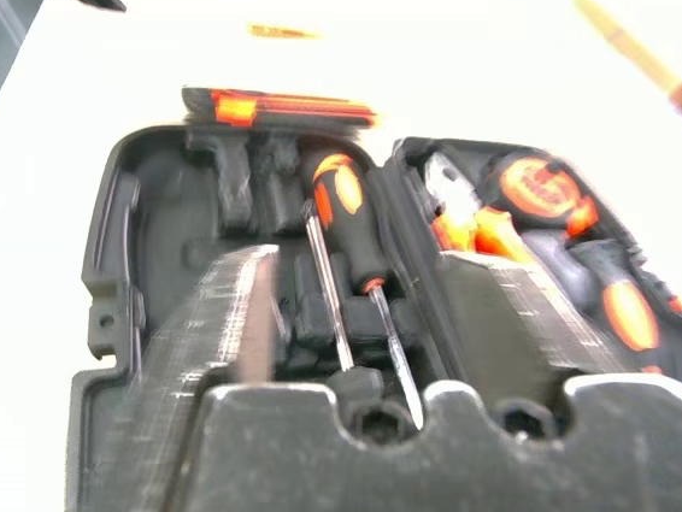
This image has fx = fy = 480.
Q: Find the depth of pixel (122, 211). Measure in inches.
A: 8.3 in
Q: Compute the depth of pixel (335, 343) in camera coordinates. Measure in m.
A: 0.197 m
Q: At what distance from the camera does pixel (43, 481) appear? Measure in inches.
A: 6.0 in
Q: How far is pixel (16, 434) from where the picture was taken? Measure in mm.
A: 159 mm
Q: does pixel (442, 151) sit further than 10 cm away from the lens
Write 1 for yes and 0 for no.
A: 1
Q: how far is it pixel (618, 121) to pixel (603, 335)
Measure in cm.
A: 29.9 cm
